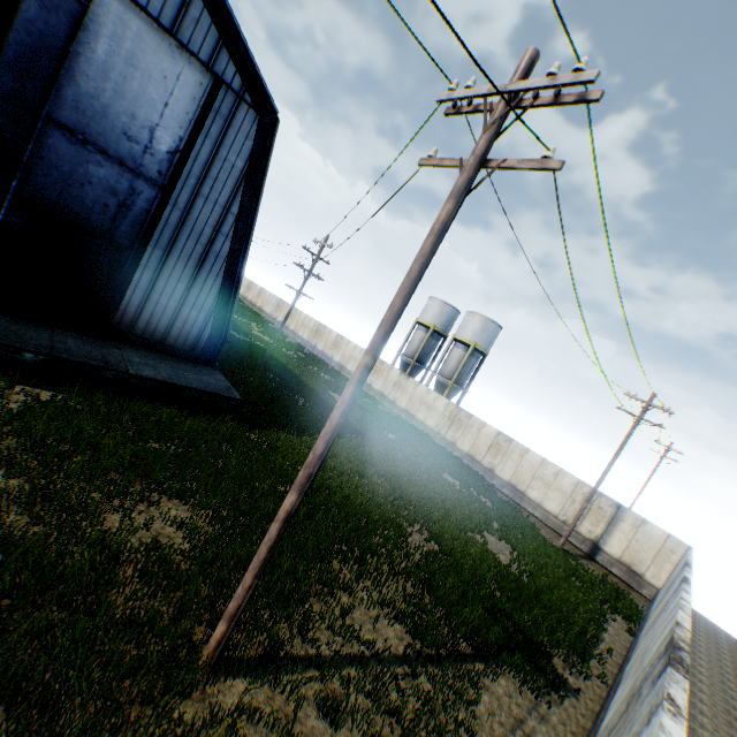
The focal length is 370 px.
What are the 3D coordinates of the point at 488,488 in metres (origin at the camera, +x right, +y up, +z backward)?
(8.03, -8.03, -24.58)

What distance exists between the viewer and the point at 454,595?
10.4 m

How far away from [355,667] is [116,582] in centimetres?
452

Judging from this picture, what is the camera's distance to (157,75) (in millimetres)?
12453

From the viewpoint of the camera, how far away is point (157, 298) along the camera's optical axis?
15180 millimetres

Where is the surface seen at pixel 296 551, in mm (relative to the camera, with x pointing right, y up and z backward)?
(-1753, -4446, -8977)

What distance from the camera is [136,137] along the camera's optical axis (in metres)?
12.8

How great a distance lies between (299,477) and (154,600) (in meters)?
3.19

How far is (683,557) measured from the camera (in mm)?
15977

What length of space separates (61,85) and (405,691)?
1824 cm

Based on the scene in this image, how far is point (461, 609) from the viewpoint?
32.2 feet

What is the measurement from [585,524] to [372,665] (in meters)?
21.0

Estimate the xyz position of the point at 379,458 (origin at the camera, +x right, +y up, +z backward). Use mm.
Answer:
(561, -4634, -18891)

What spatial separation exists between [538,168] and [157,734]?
8336mm

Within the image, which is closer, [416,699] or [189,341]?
[416,699]

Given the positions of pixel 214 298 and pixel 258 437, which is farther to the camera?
pixel 214 298

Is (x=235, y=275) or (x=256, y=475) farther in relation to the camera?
(x=235, y=275)

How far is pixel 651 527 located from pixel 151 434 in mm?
25474

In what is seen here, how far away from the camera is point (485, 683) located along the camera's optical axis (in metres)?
8.36

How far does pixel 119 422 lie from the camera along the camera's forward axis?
10.4 m

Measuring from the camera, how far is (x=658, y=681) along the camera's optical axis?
4691 mm

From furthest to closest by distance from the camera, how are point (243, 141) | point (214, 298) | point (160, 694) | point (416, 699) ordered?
point (214, 298)
point (243, 141)
point (416, 699)
point (160, 694)

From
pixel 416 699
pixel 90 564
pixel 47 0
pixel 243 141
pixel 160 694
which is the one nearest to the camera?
pixel 160 694
